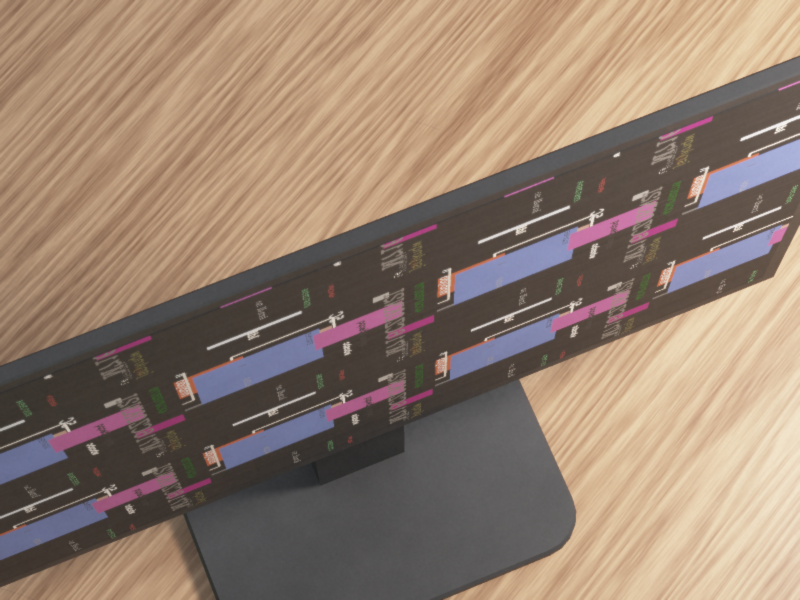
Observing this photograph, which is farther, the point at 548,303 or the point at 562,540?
the point at 562,540

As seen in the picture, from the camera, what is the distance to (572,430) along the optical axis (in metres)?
1.237

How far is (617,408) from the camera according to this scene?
4.073 feet

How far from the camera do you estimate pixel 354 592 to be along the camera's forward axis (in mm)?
1197

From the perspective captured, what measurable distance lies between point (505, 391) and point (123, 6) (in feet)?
1.192

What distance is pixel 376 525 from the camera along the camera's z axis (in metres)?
1.209

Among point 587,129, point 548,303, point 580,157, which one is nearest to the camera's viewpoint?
point 580,157

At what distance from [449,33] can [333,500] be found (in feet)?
1.058

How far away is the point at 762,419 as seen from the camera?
48.76 inches

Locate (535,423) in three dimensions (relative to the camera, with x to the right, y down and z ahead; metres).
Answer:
(0.082, 0.075, 1.229)

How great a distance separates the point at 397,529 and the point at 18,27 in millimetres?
419

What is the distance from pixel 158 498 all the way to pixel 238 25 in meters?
0.390

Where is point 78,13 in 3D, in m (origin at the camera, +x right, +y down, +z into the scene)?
(-0.211, -0.188, 1.330)

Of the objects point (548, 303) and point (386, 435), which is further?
point (386, 435)

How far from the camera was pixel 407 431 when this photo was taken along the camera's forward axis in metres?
1.228

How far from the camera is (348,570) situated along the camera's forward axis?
120.1 cm

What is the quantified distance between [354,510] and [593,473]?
147mm

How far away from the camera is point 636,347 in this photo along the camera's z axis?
4.114 ft

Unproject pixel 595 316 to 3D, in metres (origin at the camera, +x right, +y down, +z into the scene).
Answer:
(0.104, 0.009, 1.074)

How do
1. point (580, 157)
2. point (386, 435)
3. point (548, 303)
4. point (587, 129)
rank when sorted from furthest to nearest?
point (587, 129), point (386, 435), point (548, 303), point (580, 157)

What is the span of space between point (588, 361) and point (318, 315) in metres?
0.394

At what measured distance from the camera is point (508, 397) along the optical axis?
1234 millimetres

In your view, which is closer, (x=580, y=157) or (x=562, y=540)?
(x=580, y=157)
